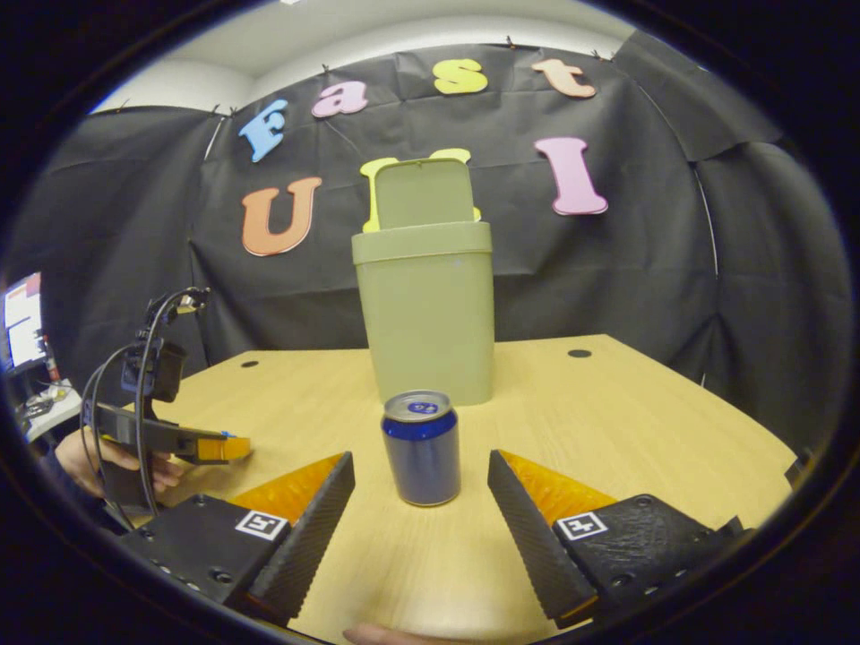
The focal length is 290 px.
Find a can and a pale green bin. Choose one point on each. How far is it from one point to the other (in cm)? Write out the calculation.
Can: pixel (419, 419), depth ≈ 19.0 cm
Pale green bin: pixel (424, 265), depth ≈ 37.6 cm
Difference in the image plane ≈ 17.0 cm
Depth difference = 37.6 - 19.0 = 18.6 cm
Straight-line distance = √(difference in the image plane² + depth difference²) = √(17.0² + 18.6²) = 25.2 cm
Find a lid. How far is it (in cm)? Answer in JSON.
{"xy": [460, 236], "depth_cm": 36.1}
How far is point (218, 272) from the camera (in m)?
0.84
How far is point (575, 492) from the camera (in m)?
0.09
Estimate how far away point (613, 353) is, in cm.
56.0
